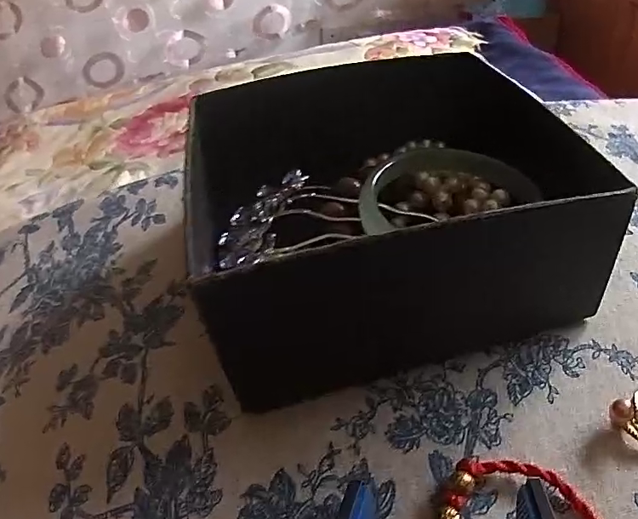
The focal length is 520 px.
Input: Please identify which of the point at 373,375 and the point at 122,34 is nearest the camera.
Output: The point at 373,375.
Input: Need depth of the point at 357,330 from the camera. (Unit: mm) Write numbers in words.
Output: One hundred forty-four millimetres.
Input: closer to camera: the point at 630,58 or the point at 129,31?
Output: The point at 630,58.
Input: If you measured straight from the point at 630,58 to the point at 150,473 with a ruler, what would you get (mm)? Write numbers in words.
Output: One thousand seven hundred sixty-five millimetres.
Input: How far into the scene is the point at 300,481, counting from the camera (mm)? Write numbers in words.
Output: One hundred forty millimetres.
